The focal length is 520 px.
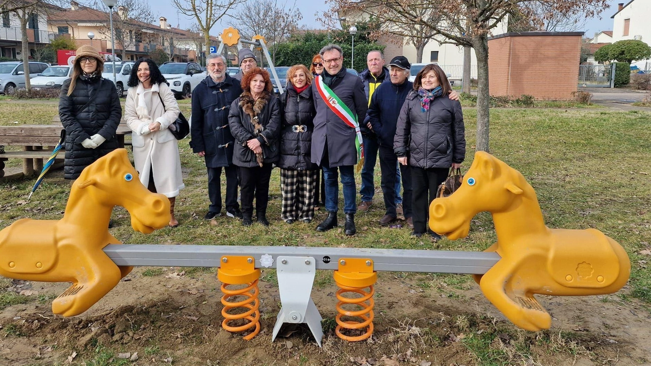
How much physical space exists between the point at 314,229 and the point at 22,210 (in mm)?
3573

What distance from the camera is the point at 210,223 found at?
5.63 metres

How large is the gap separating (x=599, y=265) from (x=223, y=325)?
2.20m

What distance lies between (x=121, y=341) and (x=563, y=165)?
7721mm

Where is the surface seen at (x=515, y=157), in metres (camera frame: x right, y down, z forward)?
(3.46, -0.46, 9.41)

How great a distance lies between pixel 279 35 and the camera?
39625 millimetres

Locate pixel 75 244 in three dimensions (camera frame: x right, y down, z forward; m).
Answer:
(-1.43, 0.35, 2.97)

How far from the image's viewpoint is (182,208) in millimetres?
6281

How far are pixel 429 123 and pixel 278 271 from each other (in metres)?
2.40

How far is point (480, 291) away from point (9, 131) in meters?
6.85

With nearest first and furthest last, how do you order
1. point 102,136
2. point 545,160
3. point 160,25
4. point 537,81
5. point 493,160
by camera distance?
point 493,160
point 102,136
point 545,160
point 537,81
point 160,25

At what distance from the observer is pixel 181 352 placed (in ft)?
9.98

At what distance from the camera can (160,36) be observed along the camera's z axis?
54781 mm

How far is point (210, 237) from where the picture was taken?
17.0 ft

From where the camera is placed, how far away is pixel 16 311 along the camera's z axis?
3.59 meters

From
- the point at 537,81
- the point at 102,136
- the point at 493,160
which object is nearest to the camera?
the point at 493,160

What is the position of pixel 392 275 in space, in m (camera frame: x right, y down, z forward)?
(0.55, 0.77, 4.27)

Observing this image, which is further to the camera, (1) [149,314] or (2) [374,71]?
(2) [374,71]

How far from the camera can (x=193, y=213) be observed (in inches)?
237

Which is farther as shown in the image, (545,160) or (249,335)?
(545,160)

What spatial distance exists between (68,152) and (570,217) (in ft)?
17.7

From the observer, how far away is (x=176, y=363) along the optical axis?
293 cm

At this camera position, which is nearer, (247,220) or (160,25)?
(247,220)
